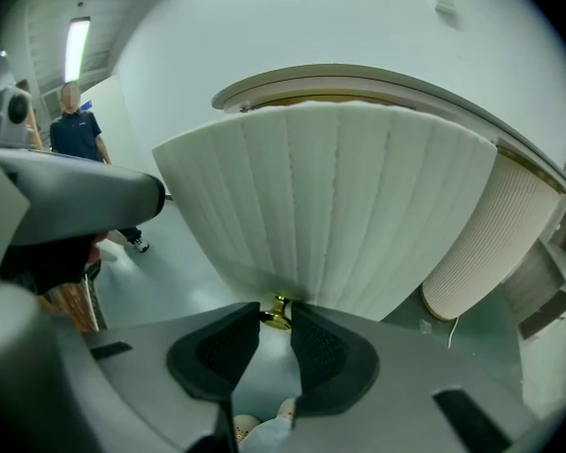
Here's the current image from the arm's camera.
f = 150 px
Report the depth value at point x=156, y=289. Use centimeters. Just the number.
73
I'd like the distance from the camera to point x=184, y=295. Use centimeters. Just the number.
71
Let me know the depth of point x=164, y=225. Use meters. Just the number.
1.31
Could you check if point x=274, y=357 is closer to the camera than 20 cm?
Nope
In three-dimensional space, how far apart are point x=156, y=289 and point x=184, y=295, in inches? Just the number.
9
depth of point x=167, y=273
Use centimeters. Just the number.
83
